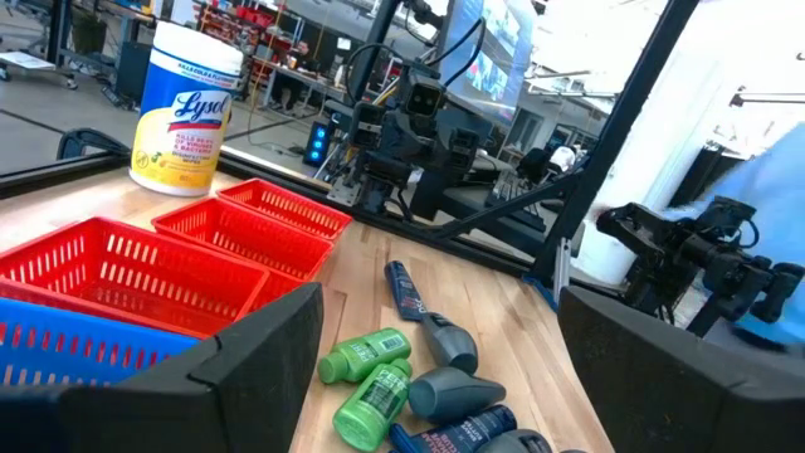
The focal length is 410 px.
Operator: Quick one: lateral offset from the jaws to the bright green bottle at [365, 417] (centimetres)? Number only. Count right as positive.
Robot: -4
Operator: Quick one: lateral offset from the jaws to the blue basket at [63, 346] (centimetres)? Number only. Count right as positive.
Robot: -21
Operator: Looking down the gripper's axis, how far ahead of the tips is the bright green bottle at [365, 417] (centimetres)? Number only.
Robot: 11
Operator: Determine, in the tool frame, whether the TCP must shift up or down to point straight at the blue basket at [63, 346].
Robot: down
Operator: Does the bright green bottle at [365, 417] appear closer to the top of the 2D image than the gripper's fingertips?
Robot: no
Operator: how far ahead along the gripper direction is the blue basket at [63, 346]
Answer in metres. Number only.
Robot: 0.10
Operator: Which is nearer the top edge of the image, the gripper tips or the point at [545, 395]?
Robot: the gripper tips
